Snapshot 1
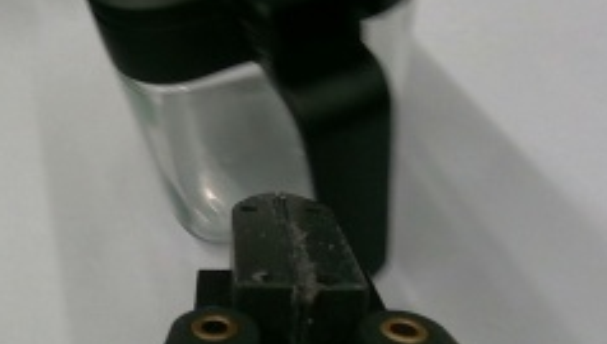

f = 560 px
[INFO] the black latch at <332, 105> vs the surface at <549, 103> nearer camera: The black latch at <332, 105>
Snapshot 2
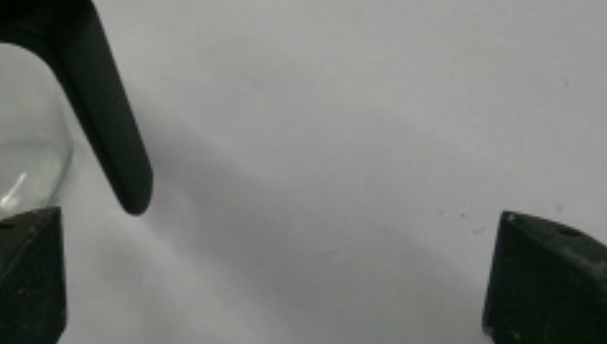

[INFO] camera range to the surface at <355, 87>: 21 centimeters
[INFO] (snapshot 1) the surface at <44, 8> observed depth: 26 centimeters
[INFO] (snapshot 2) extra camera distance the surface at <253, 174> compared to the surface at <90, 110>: 6 centimeters
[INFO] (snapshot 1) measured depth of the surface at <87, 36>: 24 centimeters
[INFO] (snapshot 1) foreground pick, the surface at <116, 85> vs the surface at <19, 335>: The surface at <19, 335>
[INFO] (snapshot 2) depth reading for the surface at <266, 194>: 17 centimeters
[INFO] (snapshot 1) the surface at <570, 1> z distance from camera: 23 centimeters
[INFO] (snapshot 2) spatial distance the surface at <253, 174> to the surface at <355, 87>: 6 centimeters
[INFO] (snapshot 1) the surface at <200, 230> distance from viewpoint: 17 centimeters
